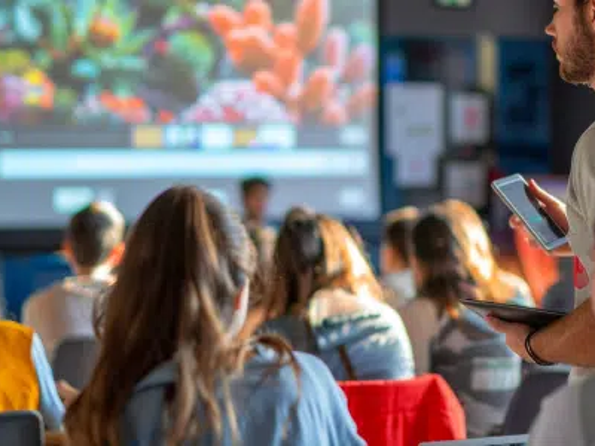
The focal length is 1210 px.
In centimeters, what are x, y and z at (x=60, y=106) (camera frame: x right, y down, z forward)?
(-159, -78, 815)

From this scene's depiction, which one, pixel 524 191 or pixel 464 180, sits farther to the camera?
pixel 464 180

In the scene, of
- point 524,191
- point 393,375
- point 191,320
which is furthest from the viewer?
point 393,375

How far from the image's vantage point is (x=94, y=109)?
8.22m

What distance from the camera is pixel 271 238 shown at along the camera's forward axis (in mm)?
5305

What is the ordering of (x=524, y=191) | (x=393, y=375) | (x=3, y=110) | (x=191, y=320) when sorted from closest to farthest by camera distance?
(x=191, y=320) < (x=524, y=191) < (x=393, y=375) < (x=3, y=110)

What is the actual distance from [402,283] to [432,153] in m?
3.73

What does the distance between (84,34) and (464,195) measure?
9.83 ft

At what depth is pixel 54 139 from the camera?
323 inches

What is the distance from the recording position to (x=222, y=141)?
27.7 ft

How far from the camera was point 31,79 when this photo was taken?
809 centimetres

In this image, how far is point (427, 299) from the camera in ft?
13.0

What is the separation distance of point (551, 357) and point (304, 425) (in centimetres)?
38

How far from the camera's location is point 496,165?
9113 mm

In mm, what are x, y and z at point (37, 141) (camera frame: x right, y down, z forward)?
(-1741, -544, 8180)

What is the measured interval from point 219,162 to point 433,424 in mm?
5613

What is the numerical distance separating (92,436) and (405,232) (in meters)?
3.68

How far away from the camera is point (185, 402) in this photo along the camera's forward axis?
169 centimetres

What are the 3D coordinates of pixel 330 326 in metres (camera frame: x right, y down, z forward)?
(0.10, 0.30, 3.47)

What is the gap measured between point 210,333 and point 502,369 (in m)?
2.26

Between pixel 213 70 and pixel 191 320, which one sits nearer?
pixel 191 320

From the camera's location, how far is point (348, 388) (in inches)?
114

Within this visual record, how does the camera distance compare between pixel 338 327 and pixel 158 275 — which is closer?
pixel 158 275
